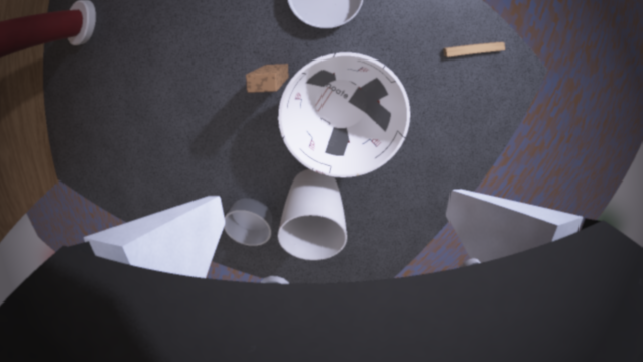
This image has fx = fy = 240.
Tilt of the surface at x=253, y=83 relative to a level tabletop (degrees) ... 0
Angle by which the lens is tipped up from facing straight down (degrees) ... 33
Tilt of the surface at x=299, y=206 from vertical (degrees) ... 1
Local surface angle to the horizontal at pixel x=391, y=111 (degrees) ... 62
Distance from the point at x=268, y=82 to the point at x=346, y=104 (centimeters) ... 13.6
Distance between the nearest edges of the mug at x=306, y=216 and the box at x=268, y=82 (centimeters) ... 14.5
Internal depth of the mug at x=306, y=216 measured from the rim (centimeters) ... 11.7
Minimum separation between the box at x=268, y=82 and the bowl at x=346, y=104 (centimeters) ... 0.7
